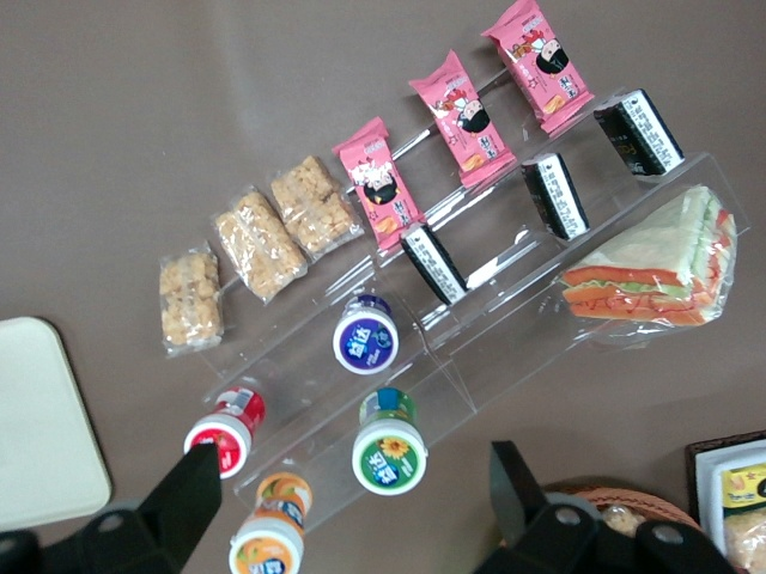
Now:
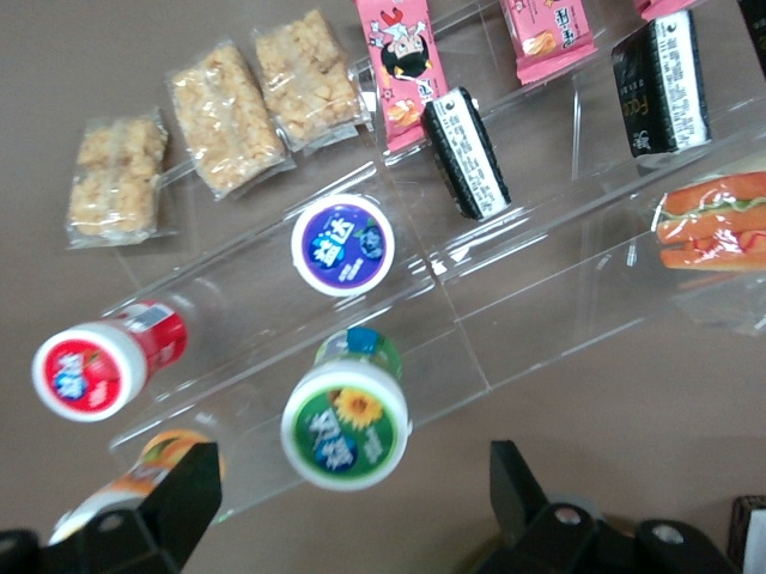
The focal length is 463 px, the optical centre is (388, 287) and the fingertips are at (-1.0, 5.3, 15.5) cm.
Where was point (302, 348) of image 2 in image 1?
[348, 407]
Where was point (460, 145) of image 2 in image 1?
[428, 261]
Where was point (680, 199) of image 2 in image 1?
[572, 276]
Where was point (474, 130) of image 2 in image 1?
[435, 251]
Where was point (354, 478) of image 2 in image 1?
[400, 486]
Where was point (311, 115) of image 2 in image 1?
[322, 237]
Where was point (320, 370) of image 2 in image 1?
[368, 428]
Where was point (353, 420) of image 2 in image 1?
[393, 454]
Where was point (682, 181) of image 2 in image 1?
[575, 258]
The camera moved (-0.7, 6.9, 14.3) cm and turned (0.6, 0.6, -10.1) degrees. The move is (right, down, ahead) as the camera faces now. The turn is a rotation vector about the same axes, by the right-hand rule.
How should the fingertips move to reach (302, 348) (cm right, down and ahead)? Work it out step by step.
In image 1: (348, 407)
Lens distortion: small
With the camera's turn undone = (348, 407) rotated by (-0.6, -0.6, 10.1) degrees = (322, 403)
Shift in y = 403 - 348 = 55 px
Pixels from centre = 403 - 287 = 116 px
Depth = (focal length * move down - pixels from centre * move ahead) / shift = (463 * 6.9 - 116 * 14.3) / 55 = (3194.7 - 1658.8) / 55 = 1535.9 / 55 = 27.9 cm
Right of the camera = (x - centre x) * depth / focal length = (302 - 388) * 27.9 / 463 = -5.2 cm
Down from the camera = (y - centre y) * depth / focal length = (348 - 287) * 27.9 / 463 = 3.7 cm
From the fingertips = (right, down, depth) - fingertips = (-5.2, 3.7, 27.9) - (-1.0, 5.3, 15.5) = (-4.2, -1.6, 12.4) cm
If I closed now, would that point be between the fingertips? no
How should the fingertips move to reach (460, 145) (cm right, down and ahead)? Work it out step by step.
In image 1: (428, 261)
Lens distortion: small
With the camera's turn undone = (428, 261) rotated by (-0.6, -0.6, 10.1) degrees = (427, 273)
Shift in y = 273 - 145 = 128 px
Pixels from centre = 273 - 287 = -14 px
Depth = (focal length * move down - pixels from centre * move ahead) / shift = (463 * 6.9 - (-14) * 14.3) / 128 = (3194.7 - (-200.2)) / 128 = 3394.9 / 128 = 26.5 cm
Right of the camera = (x - centre x) * depth / focal length = (460 - 388) * 26.5 / 463 = 4.1 cm
Down from the camera = (y - centre y) * depth / focal length = (145 - 287) * 26.5 / 463 = -8.1 cm
From the fingertips = (right, down, depth) - fingertips = (4.1, -8.1, 26.5) - (-1.0, 5.3, 15.5) = (5.1, -13.4, 11.0) cm
If I closed now, would that point be between the fingertips? no
